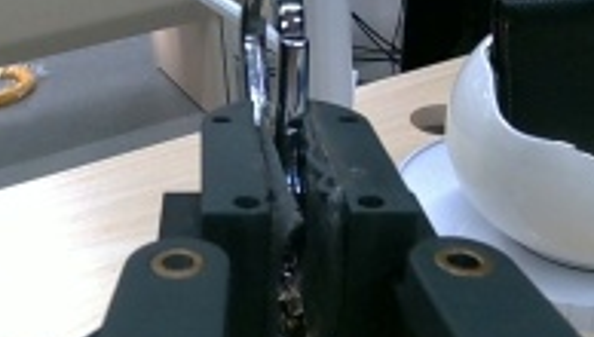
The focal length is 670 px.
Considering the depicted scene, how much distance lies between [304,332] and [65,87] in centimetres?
223.8

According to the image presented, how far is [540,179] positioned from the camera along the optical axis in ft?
0.945

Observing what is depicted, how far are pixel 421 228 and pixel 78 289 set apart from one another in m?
0.303

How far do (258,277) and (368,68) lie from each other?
2.003 m

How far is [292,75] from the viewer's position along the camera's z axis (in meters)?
0.115

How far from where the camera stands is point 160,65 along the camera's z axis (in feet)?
7.382

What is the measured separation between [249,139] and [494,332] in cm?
4.7

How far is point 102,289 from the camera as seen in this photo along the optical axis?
1.145ft

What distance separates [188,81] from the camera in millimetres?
2028

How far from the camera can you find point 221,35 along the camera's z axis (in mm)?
1709

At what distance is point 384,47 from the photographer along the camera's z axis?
2122 millimetres

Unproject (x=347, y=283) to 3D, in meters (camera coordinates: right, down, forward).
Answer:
(0.006, 0.014, 0.082)

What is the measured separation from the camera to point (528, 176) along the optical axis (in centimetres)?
29.2

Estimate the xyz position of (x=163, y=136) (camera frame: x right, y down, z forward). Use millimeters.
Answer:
(-378, -91, 1850)

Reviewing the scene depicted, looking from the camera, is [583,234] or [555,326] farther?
[583,234]

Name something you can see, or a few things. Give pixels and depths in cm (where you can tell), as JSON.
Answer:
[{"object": "metal key ring", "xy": [274, 44]}, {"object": "white bowl", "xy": [571, 194], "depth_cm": 28.5}]

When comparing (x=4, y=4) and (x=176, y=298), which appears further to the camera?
(x=4, y=4)

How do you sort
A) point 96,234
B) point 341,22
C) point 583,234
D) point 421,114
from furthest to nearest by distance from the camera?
point 421,114, point 96,234, point 583,234, point 341,22
